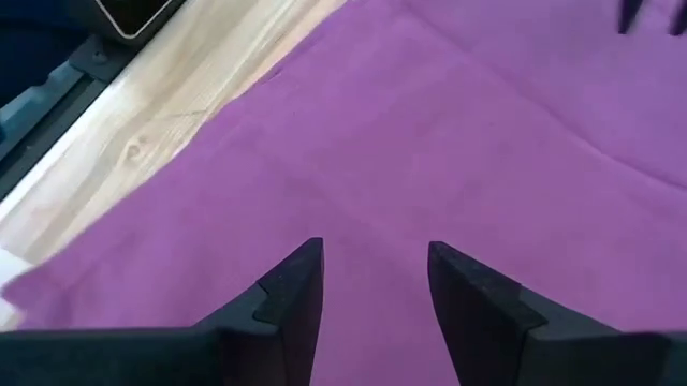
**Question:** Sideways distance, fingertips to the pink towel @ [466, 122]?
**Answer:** 52 millimeters right, approximately.

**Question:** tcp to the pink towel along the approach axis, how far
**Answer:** Close to 85 millimeters.

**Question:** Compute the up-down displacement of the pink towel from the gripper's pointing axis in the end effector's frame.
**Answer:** Nudge it 28 millimeters up.

